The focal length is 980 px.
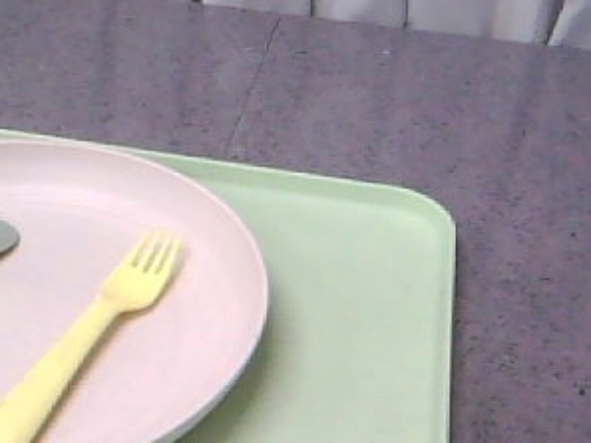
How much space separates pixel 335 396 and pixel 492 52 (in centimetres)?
37.5

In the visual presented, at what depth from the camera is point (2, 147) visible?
484 mm

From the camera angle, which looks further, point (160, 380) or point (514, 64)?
point (514, 64)

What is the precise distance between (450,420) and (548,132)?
10.51 inches

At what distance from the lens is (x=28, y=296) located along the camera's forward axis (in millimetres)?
434

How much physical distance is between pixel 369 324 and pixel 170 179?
0.121 meters

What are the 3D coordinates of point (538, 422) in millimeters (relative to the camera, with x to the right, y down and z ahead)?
(100, 83, 402)

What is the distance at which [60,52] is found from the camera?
0.654m

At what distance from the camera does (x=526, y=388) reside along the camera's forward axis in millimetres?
418

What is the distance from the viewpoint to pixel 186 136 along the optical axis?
578mm

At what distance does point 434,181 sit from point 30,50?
0.938 ft

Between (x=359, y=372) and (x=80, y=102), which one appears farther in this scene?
(x=80, y=102)

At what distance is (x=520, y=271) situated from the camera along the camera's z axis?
48.8 cm

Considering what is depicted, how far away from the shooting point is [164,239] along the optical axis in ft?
1.530

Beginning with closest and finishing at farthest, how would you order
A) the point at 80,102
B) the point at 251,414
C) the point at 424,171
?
1. the point at 251,414
2. the point at 424,171
3. the point at 80,102

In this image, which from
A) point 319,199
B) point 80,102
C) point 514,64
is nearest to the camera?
point 319,199

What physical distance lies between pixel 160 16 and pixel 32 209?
0.275m

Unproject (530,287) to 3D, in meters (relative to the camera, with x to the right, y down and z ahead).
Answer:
(0.114, 0.032, 0.478)

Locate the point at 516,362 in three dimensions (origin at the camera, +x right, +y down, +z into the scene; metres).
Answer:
(0.097, 0.062, 0.431)

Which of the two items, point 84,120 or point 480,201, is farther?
point 84,120

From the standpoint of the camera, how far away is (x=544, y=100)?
0.645 metres

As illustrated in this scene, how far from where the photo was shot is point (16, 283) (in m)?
0.440

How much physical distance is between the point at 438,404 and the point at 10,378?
17.4 cm
